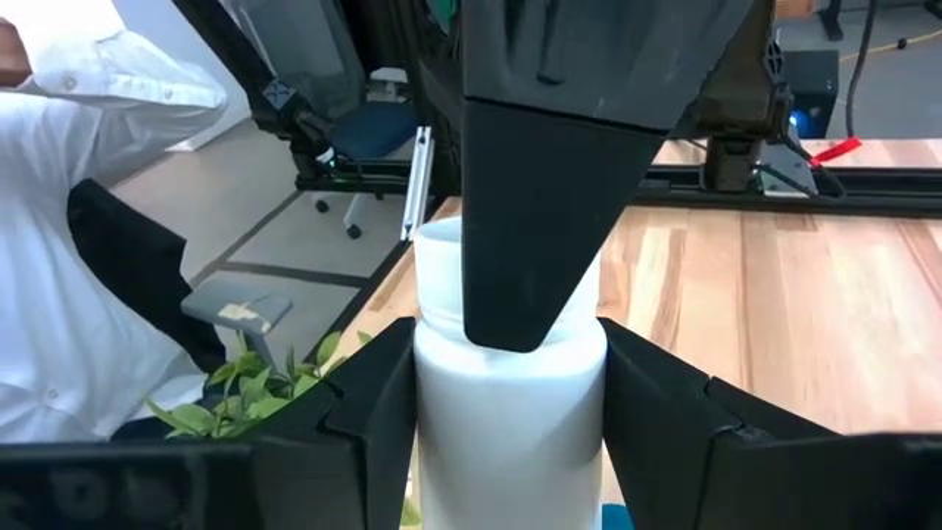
To line the gripper up with the white pill bottle, it needs to move 0.004 meters to the left.
The white pill bottle appears at a camera distance of 0.079 meters.
